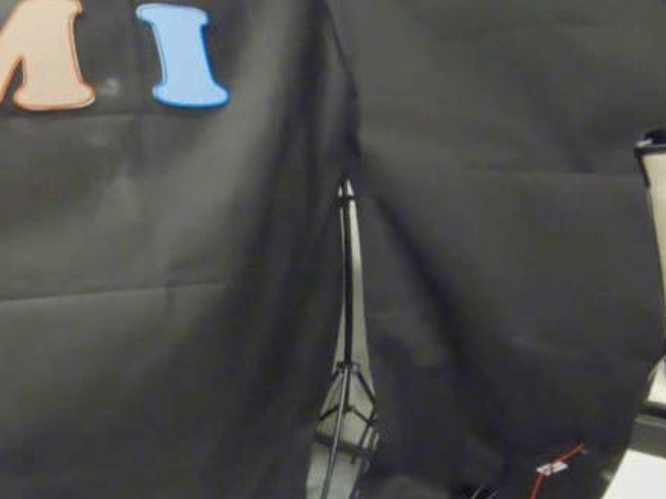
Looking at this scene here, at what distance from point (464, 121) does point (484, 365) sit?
1.706 feet

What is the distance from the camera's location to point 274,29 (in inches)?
39.75

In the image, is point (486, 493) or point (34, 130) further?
point (486, 493)

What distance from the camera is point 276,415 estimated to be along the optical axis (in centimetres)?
99.0

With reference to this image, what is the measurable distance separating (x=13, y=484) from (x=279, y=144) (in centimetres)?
87.3

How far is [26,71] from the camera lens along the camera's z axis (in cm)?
70.0

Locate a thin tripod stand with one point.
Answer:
[346,384]

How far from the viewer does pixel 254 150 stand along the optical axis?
3.043 feet

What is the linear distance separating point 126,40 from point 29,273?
559 millimetres

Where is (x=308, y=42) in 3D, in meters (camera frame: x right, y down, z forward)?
(0.006, -0.545, 1.050)

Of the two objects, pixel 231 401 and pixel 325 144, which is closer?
pixel 231 401

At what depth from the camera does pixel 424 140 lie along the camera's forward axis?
0.982 meters

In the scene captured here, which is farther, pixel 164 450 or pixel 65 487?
pixel 164 450

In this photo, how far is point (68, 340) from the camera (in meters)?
0.679

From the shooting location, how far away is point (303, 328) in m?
1.032

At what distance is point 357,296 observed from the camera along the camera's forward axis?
112.8 cm

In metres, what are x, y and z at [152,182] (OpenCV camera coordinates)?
(-0.302, -0.139, 0.818)

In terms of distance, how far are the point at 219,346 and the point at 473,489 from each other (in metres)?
0.710
